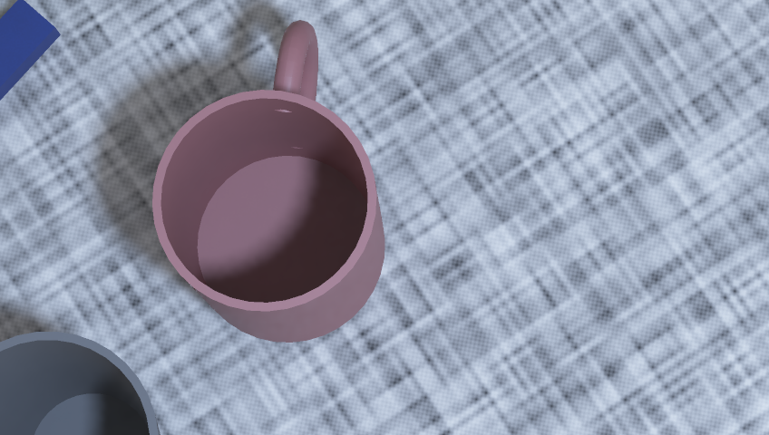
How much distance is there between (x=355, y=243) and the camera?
0.807 metres

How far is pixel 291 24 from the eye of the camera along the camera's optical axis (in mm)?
740

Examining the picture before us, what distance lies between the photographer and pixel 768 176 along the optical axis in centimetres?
81.1

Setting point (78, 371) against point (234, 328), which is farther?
point (234, 328)

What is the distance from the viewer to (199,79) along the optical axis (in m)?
0.823

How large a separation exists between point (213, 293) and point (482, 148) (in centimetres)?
16.2

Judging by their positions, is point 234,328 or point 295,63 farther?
point 234,328

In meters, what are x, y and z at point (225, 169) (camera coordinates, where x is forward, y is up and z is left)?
(0.796, 0.019, 0.062)

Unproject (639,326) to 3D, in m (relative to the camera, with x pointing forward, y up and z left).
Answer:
(0.803, -0.043, -0.100)

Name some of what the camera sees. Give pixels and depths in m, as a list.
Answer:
- mug (273,206): 0.810 m

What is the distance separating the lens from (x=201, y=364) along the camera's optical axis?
2.642ft

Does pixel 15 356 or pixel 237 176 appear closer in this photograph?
pixel 15 356

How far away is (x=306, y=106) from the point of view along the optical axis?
70.7 centimetres

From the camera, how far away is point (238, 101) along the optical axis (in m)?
0.708

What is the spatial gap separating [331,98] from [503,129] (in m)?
0.070

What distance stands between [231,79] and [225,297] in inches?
5.94

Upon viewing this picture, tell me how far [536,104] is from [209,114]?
6.48 inches

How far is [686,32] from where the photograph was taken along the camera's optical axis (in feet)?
2.694
